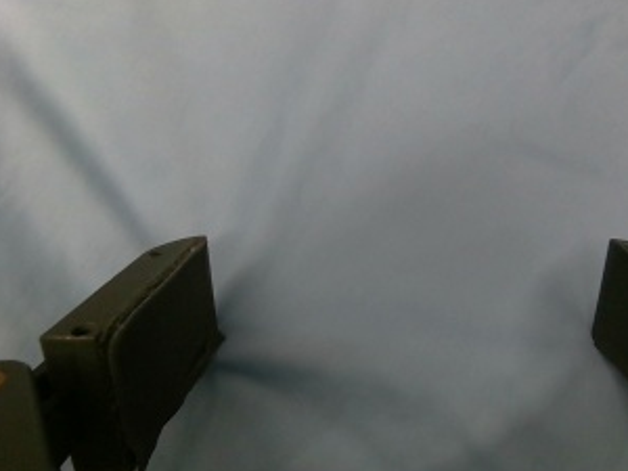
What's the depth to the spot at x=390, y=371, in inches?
about 4.4 inches
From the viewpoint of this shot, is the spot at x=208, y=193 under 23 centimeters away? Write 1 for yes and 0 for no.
1
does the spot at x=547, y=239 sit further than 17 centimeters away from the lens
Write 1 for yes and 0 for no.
0
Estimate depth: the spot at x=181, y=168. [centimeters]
about 13.7 centimeters
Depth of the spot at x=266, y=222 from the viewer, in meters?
about 0.129 meters
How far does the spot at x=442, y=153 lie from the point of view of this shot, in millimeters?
about 130 millimeters
